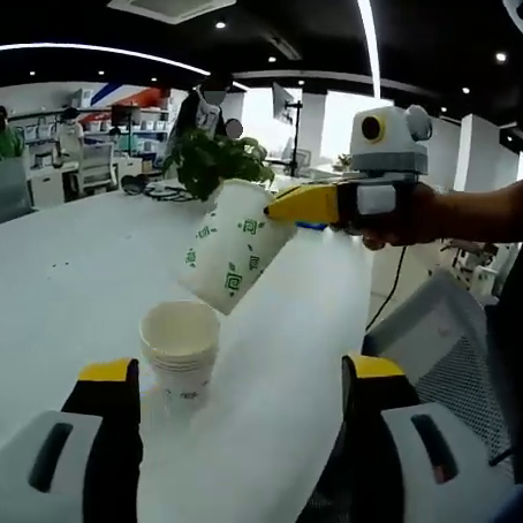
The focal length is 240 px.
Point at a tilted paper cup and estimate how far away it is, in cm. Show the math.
Pixel: (230, 258)
Opposite edges: (191, 291), (270, 193)
Size in pixels = sqrt((270 - 191)^2 + (291 - 193)^2) = 126 px
True size ≈ 8.5 cm
Depth = focal length * true size / size in pixels = 240 * 8.5 / 126 = 16.2 cm
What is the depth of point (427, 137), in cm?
16.4
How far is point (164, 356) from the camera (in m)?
0.174
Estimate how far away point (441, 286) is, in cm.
24.8
